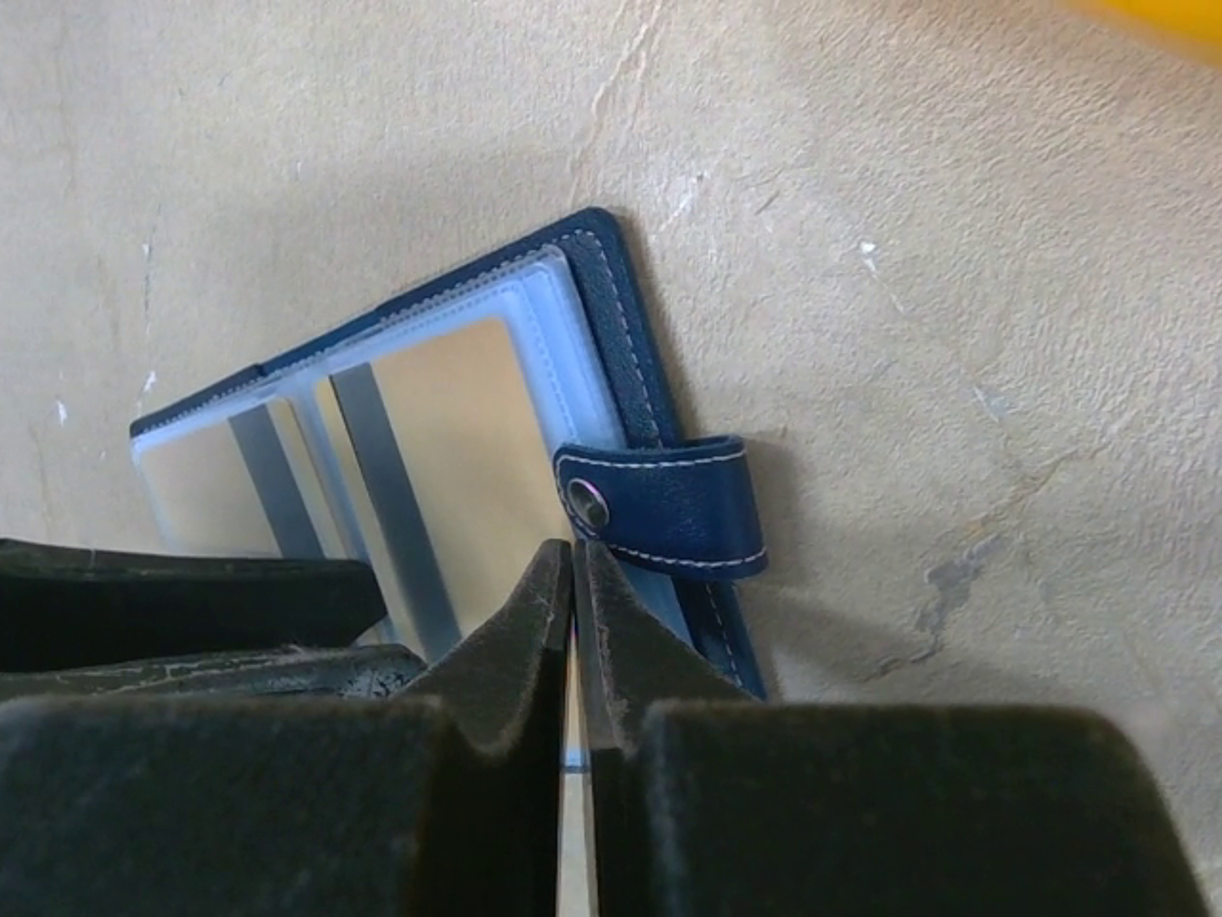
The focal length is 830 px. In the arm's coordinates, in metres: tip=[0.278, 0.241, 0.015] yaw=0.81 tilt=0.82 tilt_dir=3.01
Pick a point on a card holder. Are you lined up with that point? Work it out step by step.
Card holder: at (623, 318)
Spot straight below the gripper: (605, 540)
Offset right in the picture ≈ 0.007 m
Offset up in the picture ≈ 0.042 m
Picture right, in the arm's axes = (cos(yaw), sin(yaw)) = (cos(0.81), sin(0.81)) = (0.689, 0.724)
Picture up, in the arm's axes = (-sin(yaw), cos(yaw)) = (-0.724, 0.689)
Move = offset right × picture right + offset up × picture up = 0.007 × (0.689, 0.724) + 0.042 × (-0.724, 0.689) = (-0.026, 0.034) m
New position = tip + move = (0.278, 0.241) + (-0.026, 0.034) = (0.252, 0.275) m
Length of the move = √((-0.026)² + 0.034²) = 0.043 m
Lined up (within 0.02 m)? 0.043 ≥ 0.02, so no
